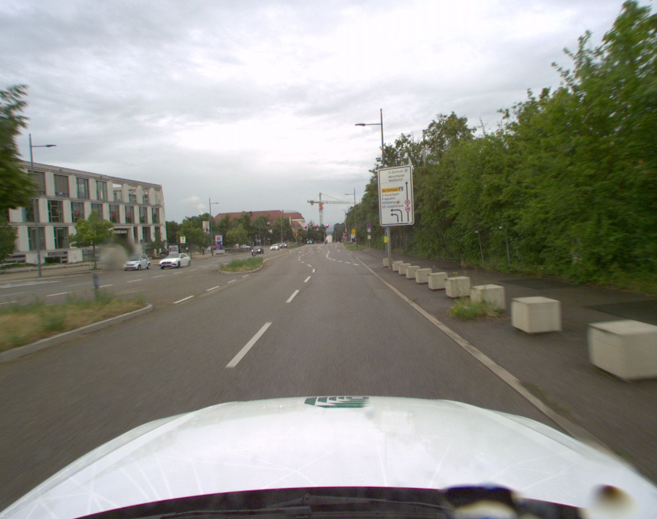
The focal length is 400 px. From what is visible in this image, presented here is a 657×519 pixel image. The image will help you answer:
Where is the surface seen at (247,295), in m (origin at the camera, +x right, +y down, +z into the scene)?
(-2.45, 1.08, 12.14)

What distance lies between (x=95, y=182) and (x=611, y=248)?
76.4 metres

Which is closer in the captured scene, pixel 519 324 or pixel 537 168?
pixel 519 324

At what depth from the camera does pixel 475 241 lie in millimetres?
20803

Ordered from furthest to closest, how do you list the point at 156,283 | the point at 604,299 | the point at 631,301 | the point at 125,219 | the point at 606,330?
the point at 125,219, the point at 156,283, the point at 604,299, the point at 631,301, the point at 606,330

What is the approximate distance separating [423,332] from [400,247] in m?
37.9

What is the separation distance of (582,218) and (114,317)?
40.4 ft

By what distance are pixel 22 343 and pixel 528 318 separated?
7.71 meters

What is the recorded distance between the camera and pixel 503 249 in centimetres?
1706

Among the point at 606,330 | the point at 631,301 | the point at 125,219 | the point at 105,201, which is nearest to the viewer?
the point at 606,330

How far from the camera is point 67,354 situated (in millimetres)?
5903

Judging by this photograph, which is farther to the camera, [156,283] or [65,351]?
[156,283]

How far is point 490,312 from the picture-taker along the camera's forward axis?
7499mm

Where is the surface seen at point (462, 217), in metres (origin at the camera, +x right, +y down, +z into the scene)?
(6.43, -1.98, 18.75)

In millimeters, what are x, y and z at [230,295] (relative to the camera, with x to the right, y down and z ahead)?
(-3065, 1104, 12491)

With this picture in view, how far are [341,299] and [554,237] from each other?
7.50 metres

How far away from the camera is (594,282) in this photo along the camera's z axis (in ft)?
33.9

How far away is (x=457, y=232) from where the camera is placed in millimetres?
21510

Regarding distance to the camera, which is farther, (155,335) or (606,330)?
(155,335)

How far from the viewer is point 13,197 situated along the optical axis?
310 inches

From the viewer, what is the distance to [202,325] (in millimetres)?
7667

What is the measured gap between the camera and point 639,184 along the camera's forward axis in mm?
9059

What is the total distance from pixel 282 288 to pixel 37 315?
6960 mm
